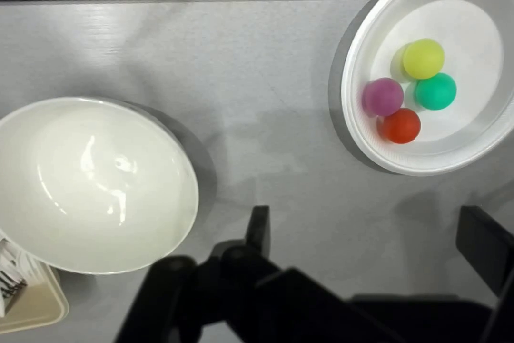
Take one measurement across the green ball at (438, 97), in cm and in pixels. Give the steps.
Physical size ≈ 3.4 cm
Edges: (431, 78), (442, 108)
Size in pixels = √((442 − 431)² + (108 − 78)²) = 32 px
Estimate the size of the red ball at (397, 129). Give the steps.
Physical size ≈ 4.0 cm
Edges: (385, 137), (418, 117)
Size in pixels = √((418 − 385)² + (137 − 117)²) = 39 px
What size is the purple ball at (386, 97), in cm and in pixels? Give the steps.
Physical size ≈ 4.2 cm
Edges: (363, 92), (402, 101)
Size in pixels = √((402 − 363)² + (101 − 92)²) = 40 px
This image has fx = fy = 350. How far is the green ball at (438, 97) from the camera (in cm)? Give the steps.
Depth = focal length × physical size / size in pixels = 350 × 3.4 / 32 = 37.2 cm
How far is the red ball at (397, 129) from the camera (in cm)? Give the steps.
Depth = focal length × physical size / size in pixels = 350 × 4.0 / 39 = 35.9 cm
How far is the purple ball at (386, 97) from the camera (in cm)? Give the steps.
Depth = focal length × physical size / size in pixels = 350 × 4.2 / 40 = 36.8 cm
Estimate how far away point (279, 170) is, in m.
0.41
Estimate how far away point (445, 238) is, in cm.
50.2
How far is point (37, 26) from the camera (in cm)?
30.7
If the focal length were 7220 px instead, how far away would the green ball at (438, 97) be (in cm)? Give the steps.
Depth = focal length × physical size / size in pixels = 7220 × 3.4 / 32 = 767.1 cm
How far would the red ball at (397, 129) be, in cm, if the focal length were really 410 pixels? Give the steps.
Depth = focal length × physical size / size in pixels = 410 × 4.0 / 39 = 42.1 cm
